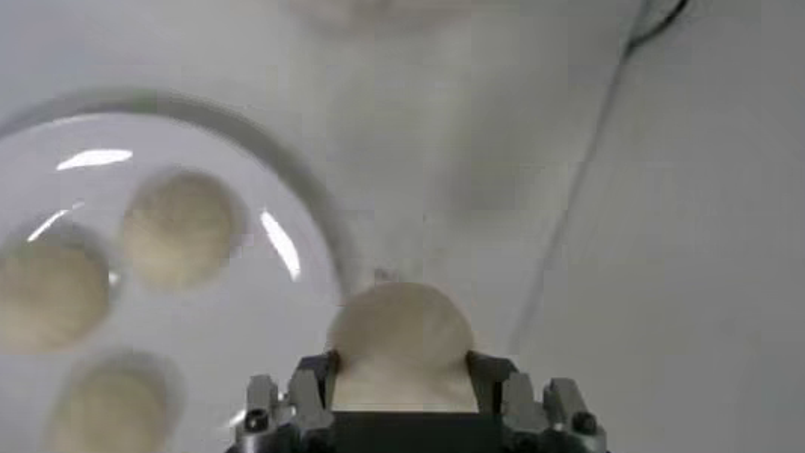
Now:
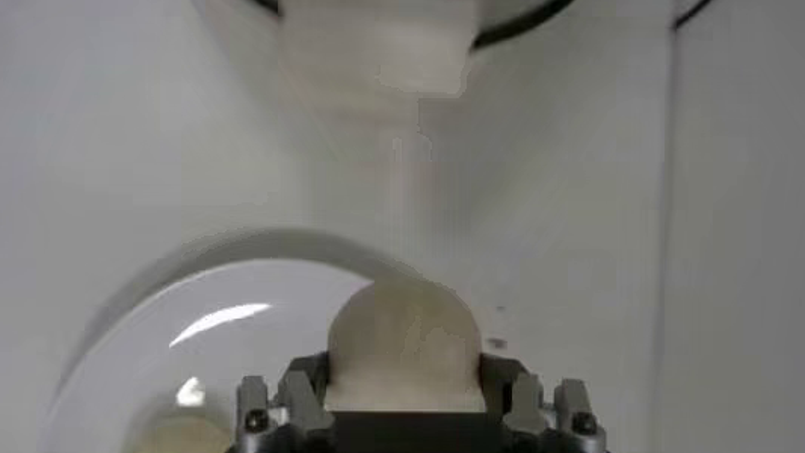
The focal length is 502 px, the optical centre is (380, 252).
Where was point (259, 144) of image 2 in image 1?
[205, 17]
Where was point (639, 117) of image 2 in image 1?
[569, 114]
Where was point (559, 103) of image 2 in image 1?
[502, 77]
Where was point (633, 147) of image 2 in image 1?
[555, 139]
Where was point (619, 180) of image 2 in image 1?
[534, 165]
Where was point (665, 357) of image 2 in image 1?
[523, 332]
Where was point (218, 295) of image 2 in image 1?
[121, 145]
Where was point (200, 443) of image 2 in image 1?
[64, 275]
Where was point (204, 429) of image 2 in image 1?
[73, 265]
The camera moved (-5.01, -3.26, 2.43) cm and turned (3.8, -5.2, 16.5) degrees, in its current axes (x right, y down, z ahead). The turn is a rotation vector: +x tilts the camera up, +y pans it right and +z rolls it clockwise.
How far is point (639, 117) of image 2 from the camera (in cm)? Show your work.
In image 1: (569, 114)
Lens distortion: small
Without the rotation = (569, 114) rotated by (-3.8, 5.2, -16.5) degrees = (574, 90)
Disparity in x = 574 - 639 = -65 px
Pixels from centre = 574 - 380 = 194 px
Depth = (focal length * move right - pixels from centre * move ahead) / disparity = (502 * (-5.01) - 194 * 2.43) / (-65) = (-2515.02 - 471.42) / (-65) = -2986.44 / (-65) = 45.9 cm
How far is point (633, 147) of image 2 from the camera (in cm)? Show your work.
In image 1: (555, 139)
Lens distortion: small
Without the rotation = (555, 139) rotated by (-3.8, 5.2, -16.5) degrees = (568, 118)
Disparity in x = 568 - 633 = -65 px
Pixels from centre = 568 - 380 = 188 px
Depth = (focal length * move right - pixels from centre * move ahead) / disparity = (502 * (-5.01) - 188 * 2.43) / (-65) = (-2515.02 - 456.84) / (-65) = -2971.86 / (-65) = 45.7 cm
